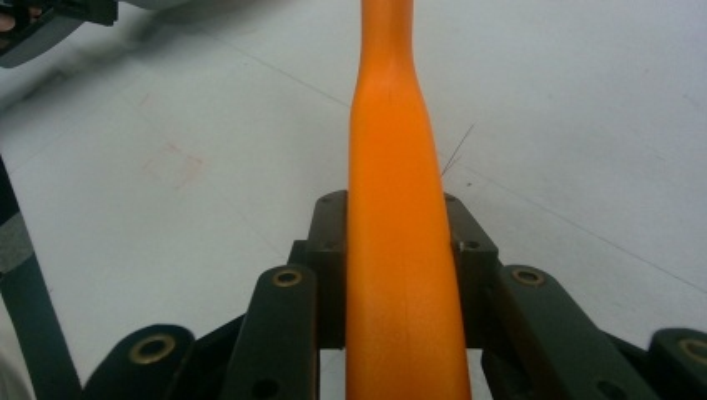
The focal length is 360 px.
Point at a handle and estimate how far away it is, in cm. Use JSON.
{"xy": [392, 167], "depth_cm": 8.8}
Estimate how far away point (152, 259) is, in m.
0.202
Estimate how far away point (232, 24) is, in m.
0.321
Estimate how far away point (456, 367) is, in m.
0.066
